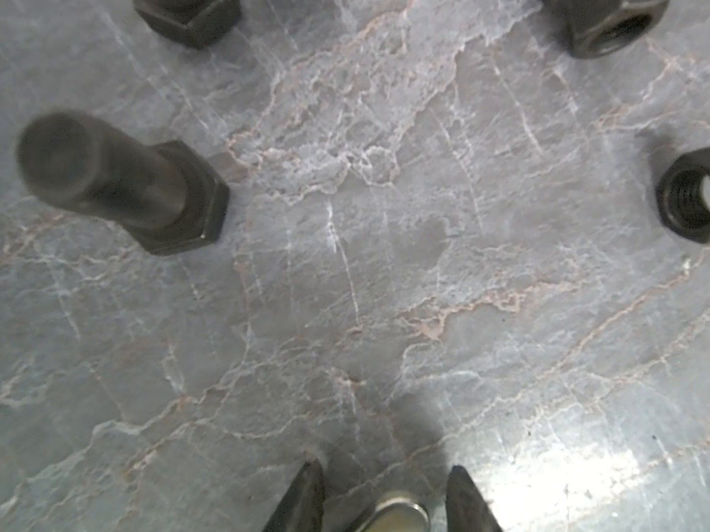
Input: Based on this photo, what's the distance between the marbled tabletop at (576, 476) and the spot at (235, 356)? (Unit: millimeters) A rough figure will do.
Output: Looks like 102mm.
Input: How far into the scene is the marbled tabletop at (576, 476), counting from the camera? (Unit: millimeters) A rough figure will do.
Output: 98mm from the camera.
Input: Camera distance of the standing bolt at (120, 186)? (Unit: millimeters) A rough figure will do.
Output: About 67mm.
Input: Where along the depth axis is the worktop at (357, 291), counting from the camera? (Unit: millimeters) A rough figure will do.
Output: It's roughly 100mm from the lens.
